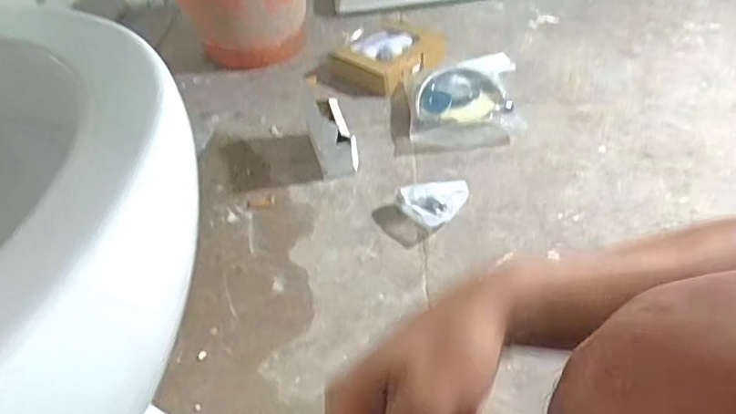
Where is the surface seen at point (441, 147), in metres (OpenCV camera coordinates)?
(0.105, -0.085, 0.810)

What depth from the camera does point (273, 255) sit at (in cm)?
70.3

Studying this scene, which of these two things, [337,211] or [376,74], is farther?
[376,74]

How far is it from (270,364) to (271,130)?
1.377 feet

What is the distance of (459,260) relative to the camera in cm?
66.5

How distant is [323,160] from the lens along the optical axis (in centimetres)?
77.6

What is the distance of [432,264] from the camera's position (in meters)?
0.67

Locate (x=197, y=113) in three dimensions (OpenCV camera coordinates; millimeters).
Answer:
(-286, -156, 950)

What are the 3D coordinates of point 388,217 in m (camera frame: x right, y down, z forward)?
(0.026, 0.013, 0.721)

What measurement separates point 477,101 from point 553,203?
206mm

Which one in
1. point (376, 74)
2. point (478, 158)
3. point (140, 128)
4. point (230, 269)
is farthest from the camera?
point (376, 74)

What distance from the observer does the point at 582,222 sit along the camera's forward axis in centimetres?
68.9

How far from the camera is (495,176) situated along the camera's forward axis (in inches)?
29.85

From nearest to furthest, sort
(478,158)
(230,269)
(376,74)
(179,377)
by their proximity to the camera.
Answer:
1. (179,377)
2. (230,269)
3. (478,158)
4. (376,74)

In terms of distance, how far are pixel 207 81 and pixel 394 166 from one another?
0.44m

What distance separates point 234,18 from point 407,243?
0.51 m

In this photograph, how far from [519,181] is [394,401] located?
21.50 inches

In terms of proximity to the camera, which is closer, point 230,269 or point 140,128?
point 140,128

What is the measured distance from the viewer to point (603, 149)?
78.9cm

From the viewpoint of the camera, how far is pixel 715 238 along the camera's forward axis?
0.36 meters

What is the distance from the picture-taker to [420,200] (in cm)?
71.0

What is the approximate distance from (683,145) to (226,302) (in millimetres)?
649
